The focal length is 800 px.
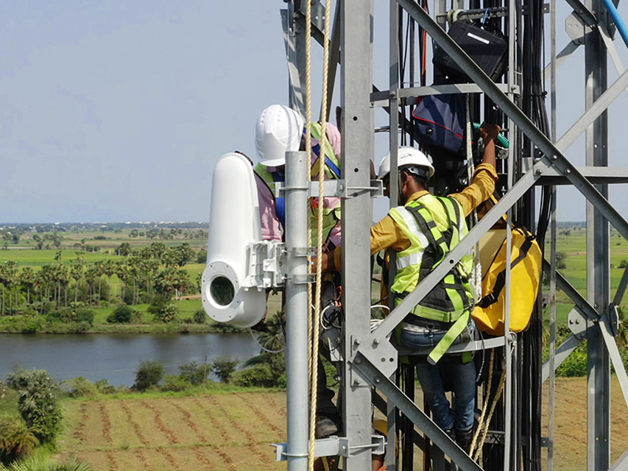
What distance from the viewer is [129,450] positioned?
58.7 m

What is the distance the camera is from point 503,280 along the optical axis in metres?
5.34

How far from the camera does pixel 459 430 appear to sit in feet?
17.4

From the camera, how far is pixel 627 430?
189ft

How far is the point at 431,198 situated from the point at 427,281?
62cm

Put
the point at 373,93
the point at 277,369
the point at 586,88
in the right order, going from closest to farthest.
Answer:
the point at 373,93, the point at 586,88, the point at 277,369

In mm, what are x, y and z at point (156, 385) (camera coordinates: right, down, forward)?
(-14994, 14259, 76014)

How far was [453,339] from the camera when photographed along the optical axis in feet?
15.9

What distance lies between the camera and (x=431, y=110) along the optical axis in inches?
208

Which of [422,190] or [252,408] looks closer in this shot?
[422,190]

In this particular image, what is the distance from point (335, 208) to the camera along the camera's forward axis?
5.39m

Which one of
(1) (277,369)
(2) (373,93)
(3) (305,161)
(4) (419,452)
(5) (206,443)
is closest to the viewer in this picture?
(3) (305,161)

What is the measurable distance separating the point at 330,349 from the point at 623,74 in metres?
2.42

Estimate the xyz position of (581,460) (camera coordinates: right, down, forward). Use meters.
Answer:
(16.24, 13.67, 48.61)

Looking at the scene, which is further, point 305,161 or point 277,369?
point 277,369

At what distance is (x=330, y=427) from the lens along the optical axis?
4.92 meters

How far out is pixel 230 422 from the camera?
64478mm

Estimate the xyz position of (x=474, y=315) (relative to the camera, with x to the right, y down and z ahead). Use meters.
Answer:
(1.04, 0.52, 5.19)

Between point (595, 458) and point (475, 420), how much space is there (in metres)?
1.44

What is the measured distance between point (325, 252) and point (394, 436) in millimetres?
1232

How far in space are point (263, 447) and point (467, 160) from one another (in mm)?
55575

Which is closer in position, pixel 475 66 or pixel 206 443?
pixel 475 66

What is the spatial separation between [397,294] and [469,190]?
2.71 feet
